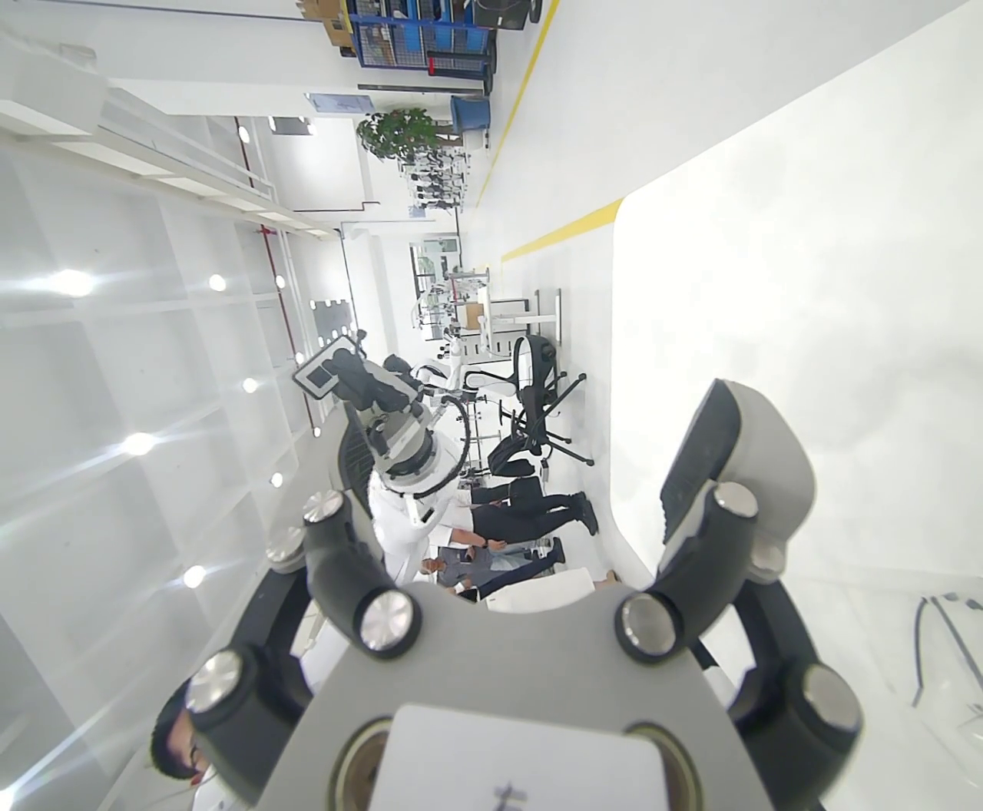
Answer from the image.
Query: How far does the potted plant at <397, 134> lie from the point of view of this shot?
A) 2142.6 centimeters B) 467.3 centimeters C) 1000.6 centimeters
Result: B) 467.3 centimeters
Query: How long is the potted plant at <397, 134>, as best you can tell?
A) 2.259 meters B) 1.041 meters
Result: B) 1.041 meters
